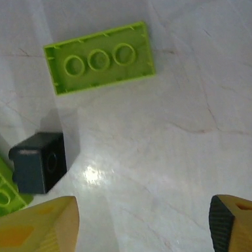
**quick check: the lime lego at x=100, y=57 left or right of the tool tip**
Left

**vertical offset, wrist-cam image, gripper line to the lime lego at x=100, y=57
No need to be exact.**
Up by 3 cm

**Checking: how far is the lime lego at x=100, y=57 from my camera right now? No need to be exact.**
~16 cm

